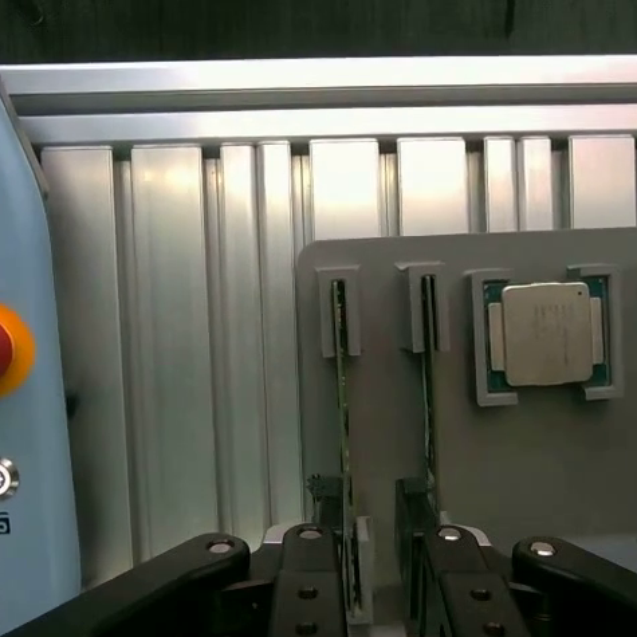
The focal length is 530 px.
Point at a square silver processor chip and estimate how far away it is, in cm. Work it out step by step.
Pixel: (546, 315)
Opposite edges: (544, 283), (550, 383)
Span in the image = √((550 − 544)² + (383 − 283)²) = 100 px
True span ≈ 4.3 cm
Depth = focal length × true span ÷ span in the image = 530 × 4.3 ÷ 100 = 22.8 cm
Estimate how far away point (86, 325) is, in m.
0.236
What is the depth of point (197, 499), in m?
0.241
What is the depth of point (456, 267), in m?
0.235
